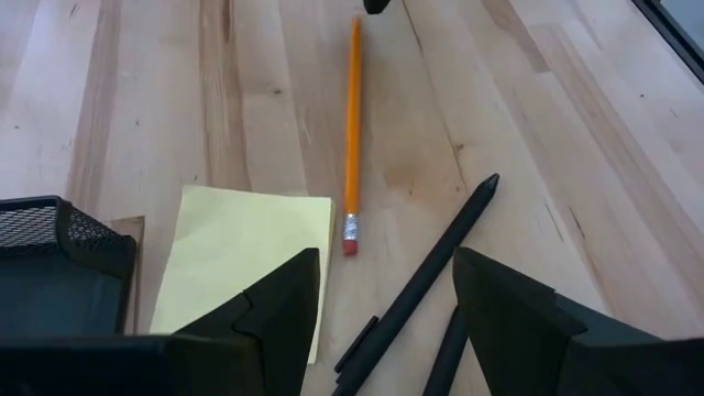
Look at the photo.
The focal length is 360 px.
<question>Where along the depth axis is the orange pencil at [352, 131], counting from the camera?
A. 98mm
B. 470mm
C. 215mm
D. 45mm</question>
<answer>C.</answer>
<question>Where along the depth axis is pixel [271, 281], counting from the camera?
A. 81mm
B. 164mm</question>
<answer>A.</answer>
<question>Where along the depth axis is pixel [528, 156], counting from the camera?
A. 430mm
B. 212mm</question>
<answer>B.</answer>
